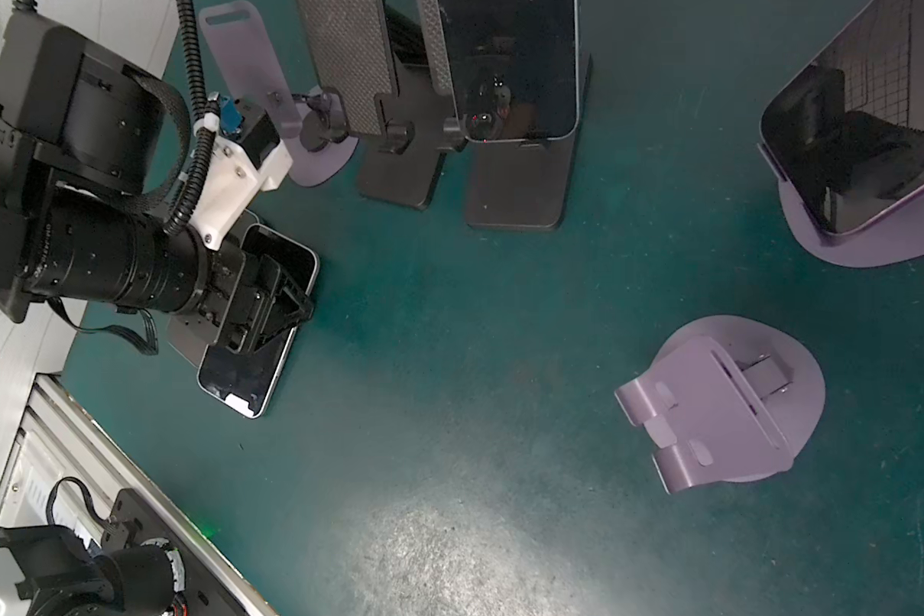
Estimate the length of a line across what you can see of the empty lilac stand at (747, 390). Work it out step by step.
Physical size: about 9.6 cm
Opposite edges: (654, 443), (812, 355)
Size in pixels = sqrt((812 - 654)^2 + (443 - 355)^2) = 181 px
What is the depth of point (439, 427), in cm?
37.2
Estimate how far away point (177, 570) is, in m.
0.471
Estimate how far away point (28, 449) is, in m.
0.641
